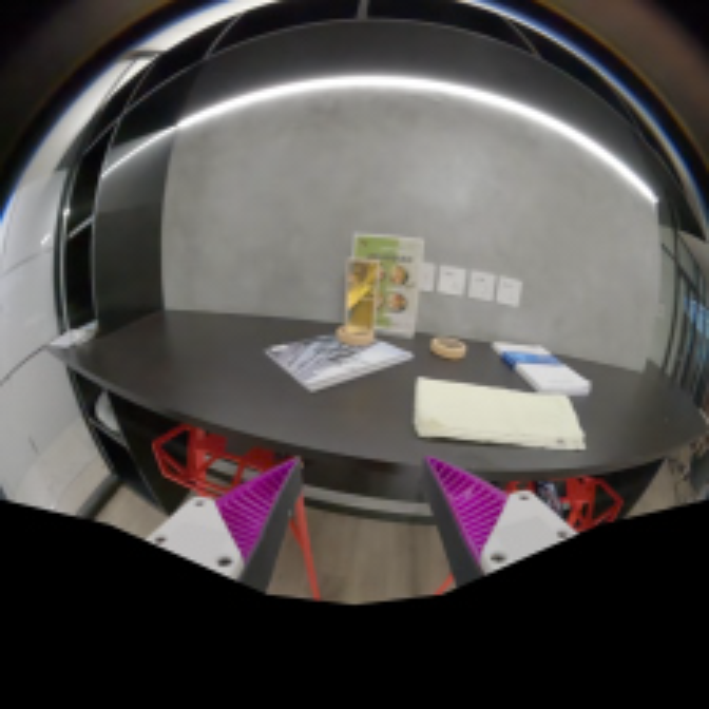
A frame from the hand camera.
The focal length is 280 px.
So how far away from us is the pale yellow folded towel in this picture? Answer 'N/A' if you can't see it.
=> 45.7 centimeters
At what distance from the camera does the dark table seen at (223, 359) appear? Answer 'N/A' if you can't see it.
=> 63.6 centimeters
